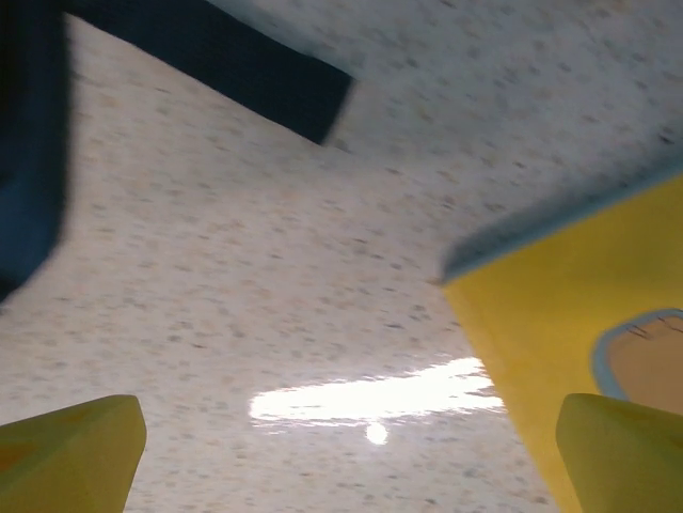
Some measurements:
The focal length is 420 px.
**If someone at the camera is told to take the rightmost of the two, which do they pick, the black strap at x=213, y=63 or the yellow book at x=576, y=309?**
The yellow book

**Would shoving the yellow book at x=576, y=309 rightward bring it closer to the middle of the picture?**
No

